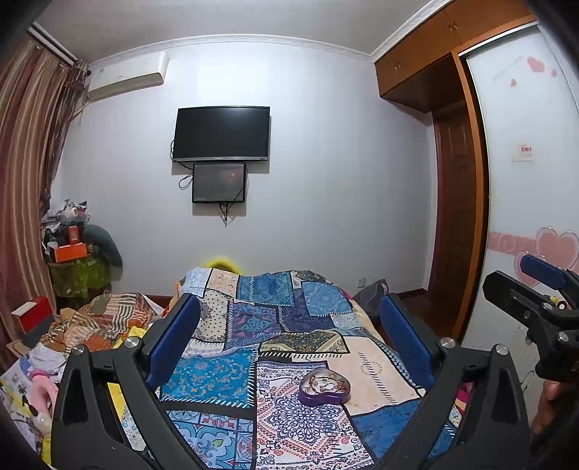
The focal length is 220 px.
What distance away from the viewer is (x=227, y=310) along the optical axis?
80.3 cm

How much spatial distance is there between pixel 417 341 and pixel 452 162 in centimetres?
234.3

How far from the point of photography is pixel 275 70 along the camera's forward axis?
5.111 ft

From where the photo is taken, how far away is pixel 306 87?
64.21 inches

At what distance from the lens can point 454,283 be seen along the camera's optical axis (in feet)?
5.445

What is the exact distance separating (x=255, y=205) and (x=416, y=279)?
1.861 m

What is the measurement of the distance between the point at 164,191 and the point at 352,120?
168.8 cm

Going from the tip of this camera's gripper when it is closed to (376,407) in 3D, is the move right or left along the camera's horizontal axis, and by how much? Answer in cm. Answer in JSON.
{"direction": "right", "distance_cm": 16.6}

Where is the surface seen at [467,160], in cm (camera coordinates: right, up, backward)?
(162.5, 66.9, -147.9)

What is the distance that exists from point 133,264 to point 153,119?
48.10 inches

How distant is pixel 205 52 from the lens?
4.589 feet

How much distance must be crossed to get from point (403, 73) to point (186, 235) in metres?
2.250

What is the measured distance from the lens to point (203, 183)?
4.923 ft

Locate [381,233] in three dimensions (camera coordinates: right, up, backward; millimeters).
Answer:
(846, 2, -1937)

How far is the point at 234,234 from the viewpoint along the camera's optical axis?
1.674 meters

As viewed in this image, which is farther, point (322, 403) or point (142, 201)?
point (142, 201)

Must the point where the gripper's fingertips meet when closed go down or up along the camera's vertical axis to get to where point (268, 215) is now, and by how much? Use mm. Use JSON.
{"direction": "up", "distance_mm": 173}

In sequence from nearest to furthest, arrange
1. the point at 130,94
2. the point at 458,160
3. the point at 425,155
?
1. the point at 130,94
2. the point at 458,160
3. the point at 425,155

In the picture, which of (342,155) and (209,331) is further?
(342,155)

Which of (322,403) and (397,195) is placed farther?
(397,195)

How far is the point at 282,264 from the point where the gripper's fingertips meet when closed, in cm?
166.6

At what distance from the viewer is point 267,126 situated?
154.4cm

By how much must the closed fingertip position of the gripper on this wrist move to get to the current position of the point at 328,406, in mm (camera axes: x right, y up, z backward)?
(73, -296, -193)

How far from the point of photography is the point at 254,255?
1.725m

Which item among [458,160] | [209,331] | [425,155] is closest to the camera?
[209,331]

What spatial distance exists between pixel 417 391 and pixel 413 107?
2.467m

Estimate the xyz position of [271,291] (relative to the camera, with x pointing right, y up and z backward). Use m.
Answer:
(-0.086, -0.266, -0.993)
